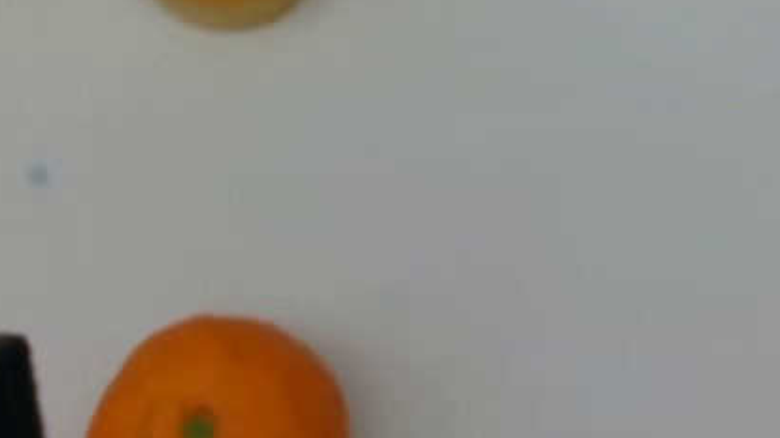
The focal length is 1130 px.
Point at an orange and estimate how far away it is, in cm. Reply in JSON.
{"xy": [218, 437], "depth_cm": 30.1}
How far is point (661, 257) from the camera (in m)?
0.387
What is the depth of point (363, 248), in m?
0.385
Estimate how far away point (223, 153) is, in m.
0.403
